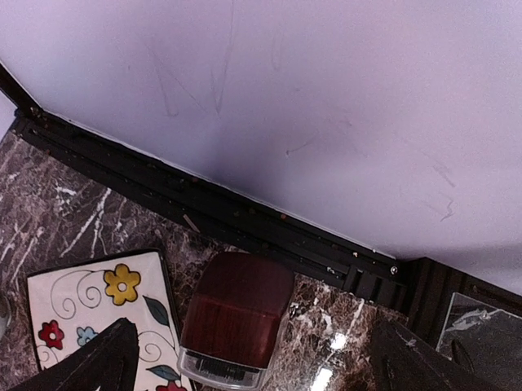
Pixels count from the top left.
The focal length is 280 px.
Q: Sideways distance, fingertips to the metronome at (236, 314) in millimetres?
A: 7 to the left
Q: Is the floral plate at (90, 293) positioned less than 600 mm from the arm's fingertips?
A: Yes
